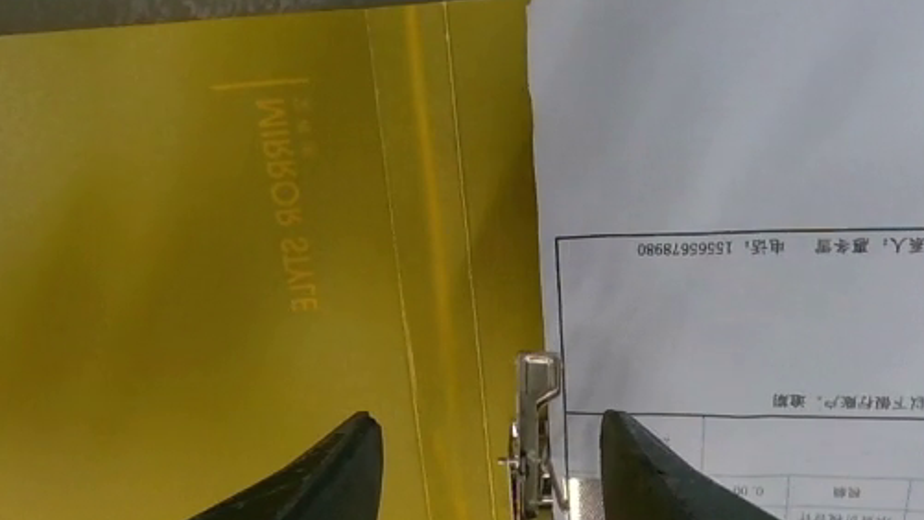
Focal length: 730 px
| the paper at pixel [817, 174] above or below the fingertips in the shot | above |
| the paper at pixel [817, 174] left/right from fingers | right: 72 mm |
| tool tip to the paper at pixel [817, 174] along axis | 48 mm |
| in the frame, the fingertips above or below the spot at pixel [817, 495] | above |
